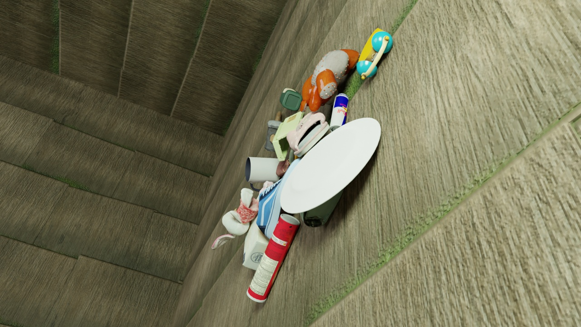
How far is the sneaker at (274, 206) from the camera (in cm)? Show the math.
Edges: (298, 158), (268, 239)
Physical size across the line of sight ≈ 21.2 cm
Apparent size = sqrt((298 - 268)^2 + (239 - 158)^2) = 86 px
Focal length ≈ 420 px
Depth = focal length * physical size / apparent size = 420 * 21.2 / 86 = 103.5 cm
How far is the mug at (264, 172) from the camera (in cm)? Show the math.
Edges: (245, 177), (279, 177)
Physical size across the line of sight ≈ 10.9 cm
Apparent size = 279 - 245 = 34 px
Depth = focal length * physical size / apparent size = 420 * 10.9 / 34 = 134.6 cm
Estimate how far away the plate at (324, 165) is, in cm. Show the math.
Edges: (285, 211), (376, 120)
Physical size across the line of sight ≈ 24.5 cm
Apparent size = sqrt((376 - 285)^2 + (211 - 120)^2) = 129 px
Depth = focal length * physical size / apparent size = 420 * 24.5 / 129 = 79.8 cm
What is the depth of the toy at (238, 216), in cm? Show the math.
Edges: (250, 189), (214, 249)
Physical size across the line of sight ≈ 20.1 cm
Apparent size = sqrt((250 - 214)^2 + (249 - 189)^2) = 70 px
Depth = focal length * physical size / apparent size = 420 * 20.1 / 70 = 120.6 cm
